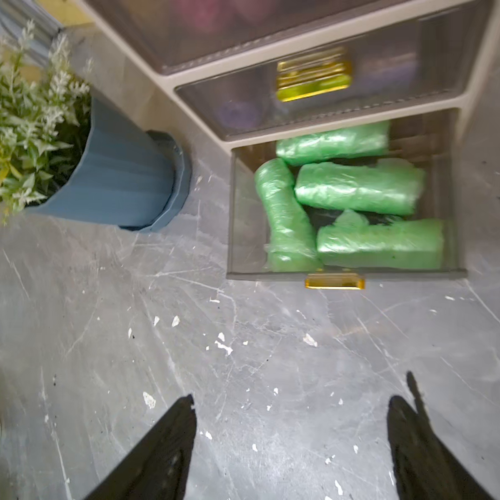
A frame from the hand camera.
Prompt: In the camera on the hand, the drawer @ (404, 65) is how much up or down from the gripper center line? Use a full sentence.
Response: The up/down move of the end effector in its own frame that lines it up with the drawer @ (404, 65) is 4.2 inches up.

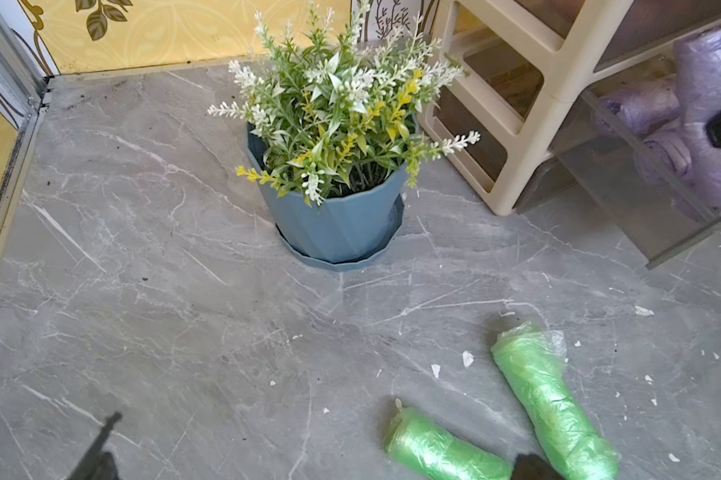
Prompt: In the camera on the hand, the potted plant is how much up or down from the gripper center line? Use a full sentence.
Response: The up/down move of the end effector in its own frame that lines it up with the potted plant is 2.1 inches up.

